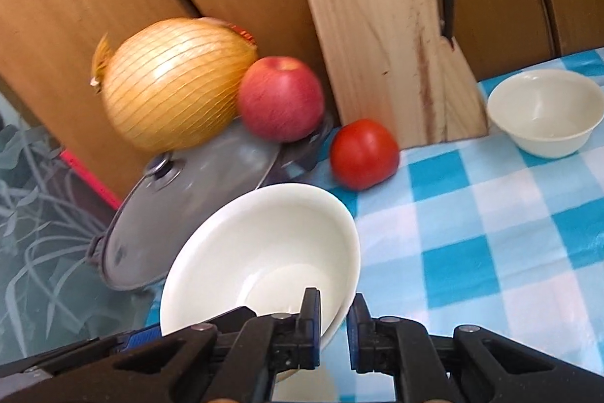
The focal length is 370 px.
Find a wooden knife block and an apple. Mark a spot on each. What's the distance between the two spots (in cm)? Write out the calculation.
Wooden knife block: at (393, 69), depth ≈ 32.4 cm
Apple: at (281, 95), depth ≈ 30.8 cm
Offset in the image plane ≈ 10.8 cm
Depth offset = 32.4 - 30.8 = 1.6 cm
Straight-line distance = √(offset in the image plane² + depth offset²) = √(10.8² + 1.6²) = 10.9 cm
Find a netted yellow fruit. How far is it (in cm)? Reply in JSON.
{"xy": [168, 87], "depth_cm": 30.2}
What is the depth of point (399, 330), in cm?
9.4
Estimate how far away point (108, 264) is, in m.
0.363
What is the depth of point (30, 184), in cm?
59.0
